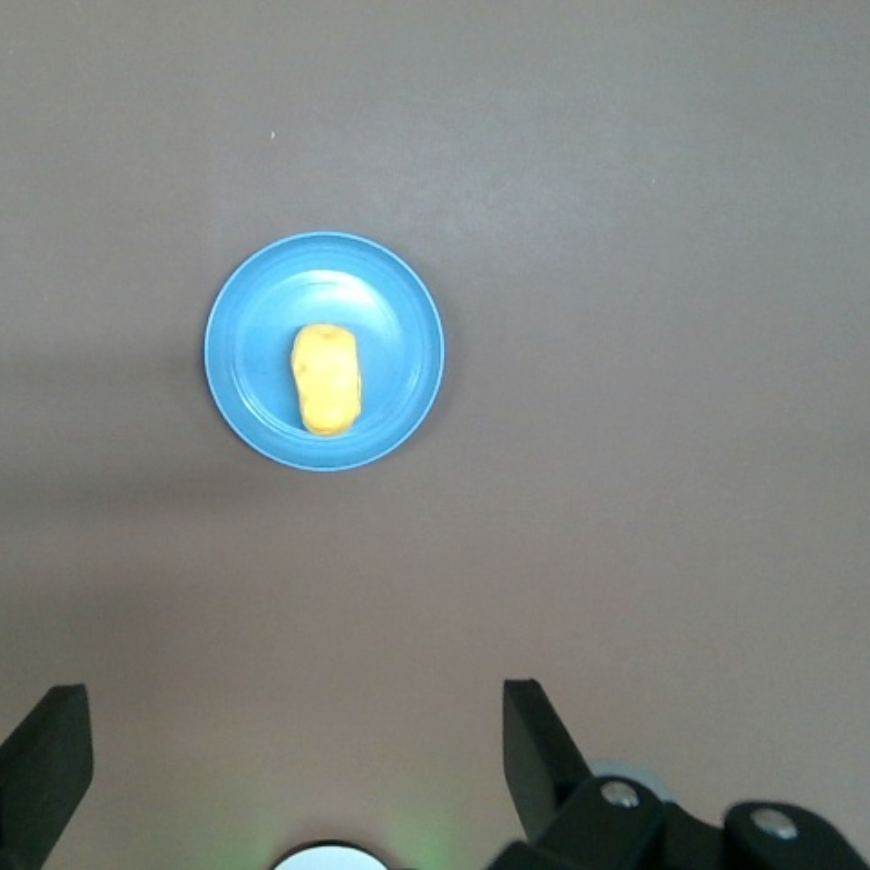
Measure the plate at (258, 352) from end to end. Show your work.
Physical size ≈ 19.6 cm
Endpoints: (324, 232), (324, 470)
Size in pixels = 470 - 232 = 238 px
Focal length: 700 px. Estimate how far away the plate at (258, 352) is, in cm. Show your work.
Distance = focal length × physical size / size in pixels = 700 × 19.6 / 238 = 57.6 cm
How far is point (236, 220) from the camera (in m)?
0.571
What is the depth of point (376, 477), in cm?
62.5
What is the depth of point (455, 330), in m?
0.596
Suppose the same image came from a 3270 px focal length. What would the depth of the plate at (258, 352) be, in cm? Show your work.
Distance = focal length × physical size / size in pixels = 3270 × 19.6 / 238 = 269.3 cm
